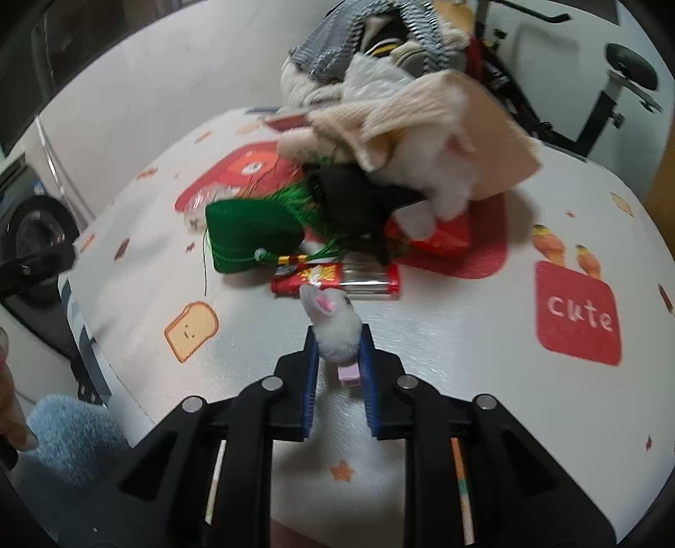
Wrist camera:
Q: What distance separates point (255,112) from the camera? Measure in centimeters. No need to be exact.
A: Somewhere near 50 cm.
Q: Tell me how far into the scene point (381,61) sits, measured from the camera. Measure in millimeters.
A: The camera is 233 mm from point (381,61).
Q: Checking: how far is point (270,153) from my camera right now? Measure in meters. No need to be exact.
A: That's 0.33 m.
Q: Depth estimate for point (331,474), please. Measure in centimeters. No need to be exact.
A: Looks like 10 cm.
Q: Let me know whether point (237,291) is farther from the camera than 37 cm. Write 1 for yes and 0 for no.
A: 0
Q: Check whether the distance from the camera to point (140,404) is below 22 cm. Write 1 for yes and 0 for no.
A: 1
